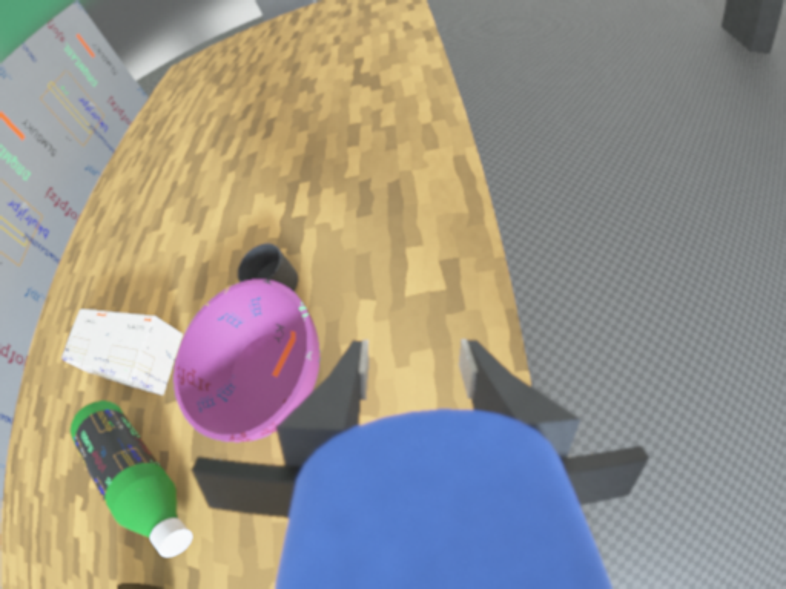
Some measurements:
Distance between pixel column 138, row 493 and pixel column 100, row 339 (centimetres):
18.2
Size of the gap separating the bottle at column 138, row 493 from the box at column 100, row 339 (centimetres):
2.4
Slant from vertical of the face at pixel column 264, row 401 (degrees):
90
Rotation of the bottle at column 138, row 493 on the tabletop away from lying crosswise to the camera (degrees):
34
